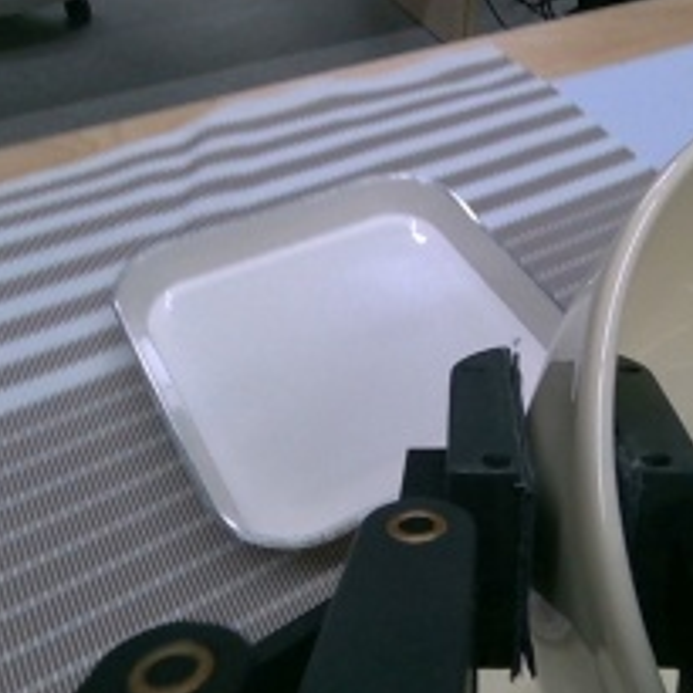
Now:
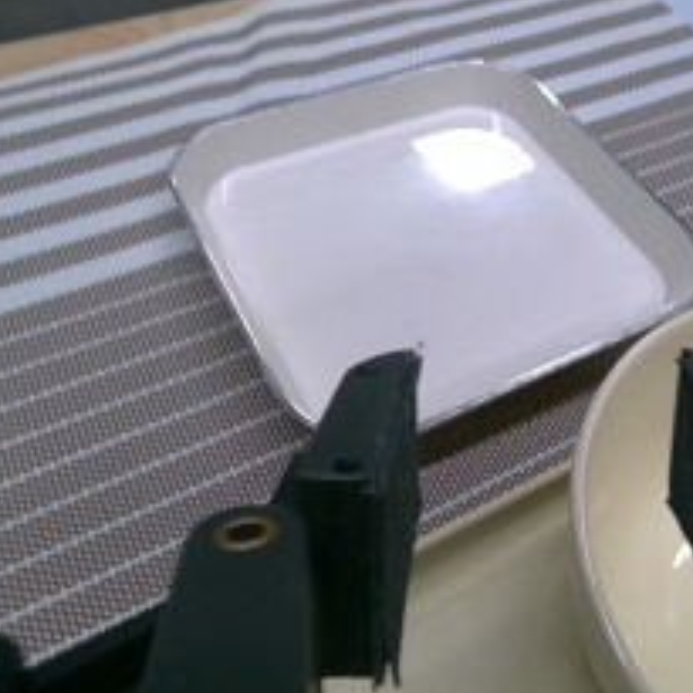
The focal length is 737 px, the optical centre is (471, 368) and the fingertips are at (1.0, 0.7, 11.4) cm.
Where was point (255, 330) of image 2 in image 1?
[189, 440]
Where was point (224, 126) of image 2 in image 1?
[164, 245]
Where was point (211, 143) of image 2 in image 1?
[152, 260]
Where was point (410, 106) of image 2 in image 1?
[338, 217]
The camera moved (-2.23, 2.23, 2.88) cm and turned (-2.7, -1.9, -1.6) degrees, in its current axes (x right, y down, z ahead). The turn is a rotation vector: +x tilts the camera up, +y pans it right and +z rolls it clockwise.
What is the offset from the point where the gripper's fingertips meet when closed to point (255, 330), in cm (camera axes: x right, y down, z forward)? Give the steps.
Same point in image 1: (189, 440)
Lens distortion: small
With the camera's turn undone = (189, 440) rotated by (2.7, 1.9, 1.6) degrees = (216, 397)
Disparity in y = 397 − 330 = 67 px
Pixels from centre = 397 − 368 = 29 px
Depth = (focal length × move down − pixels from centre × move ahead) / disparity = (737 × 2.23 − 29 × 2.88) / 67 = (1643.51 − 83.52) / 67 = 1559.99 / 67 = 23.3 cm
Right of the camera = (x − centre x) × depth / focal length = (255 − 471) × 23.3 / 737 = -6.8 cm
Down from the camera = (y − centre y) × depth / focal length = (330 − 368) × 23.3 / 737 = -1.2 cm
Offset = (right, down, depth) − fingertips = (-6.8, -1.2, 23.3) − (1.0, 0.7, 11.4) = (-7.8, -1.9, 11.9) cm
Between the fingers? no
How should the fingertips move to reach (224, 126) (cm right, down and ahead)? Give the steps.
Same point in image 1: (164, 245)
Lens distortion: small
With the camera's turn undone = (164, 245) rotated by (2.7, 1.9, 1.6) degrees = (194, 203)
Disparity in y = 203 − 126 = 77 px
Pixels from centre = 203 − 368 = -165 px
Depth = (focal length × move down − pixels from centre × move ahead) / disparity = (737 × 2.23 − (-165) × 2.88) / 77 = (1643.51 − (-475.2)) / 77 = 2118.71 / 77 = 27.5 cm
Right of the camera = (x − centre x) × depth / focal length = (224 − 471) × 27.5 / 737 = -9.2 cm
Down from the camera = (y − centre y) × depth / focal length = (126 − 368) × 27.5 / 737 = -9.0 cm
Offset = (right, down, depth) − fingertips = (-9.2, -9.0, 27.5) − (1.0, 0.7, 11.4) = (-10.2, -9.7, 16.1) cm
Between the fingers? no
